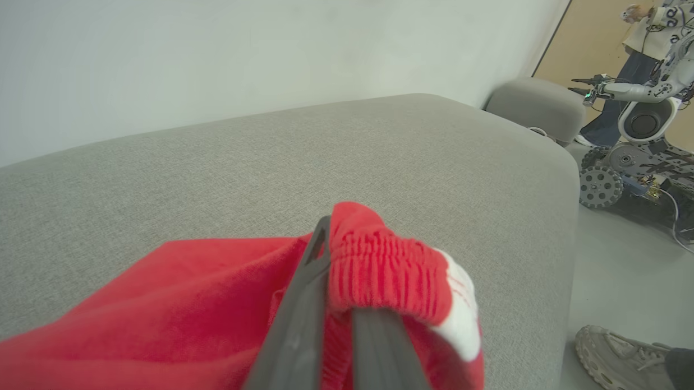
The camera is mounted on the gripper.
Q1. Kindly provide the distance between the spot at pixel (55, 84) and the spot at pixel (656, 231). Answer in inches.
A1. 75.2 in

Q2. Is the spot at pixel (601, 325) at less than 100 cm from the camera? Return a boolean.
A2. true

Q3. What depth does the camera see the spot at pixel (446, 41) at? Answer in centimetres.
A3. 83.4 cm

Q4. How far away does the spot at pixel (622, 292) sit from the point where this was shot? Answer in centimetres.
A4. 76.2 cm

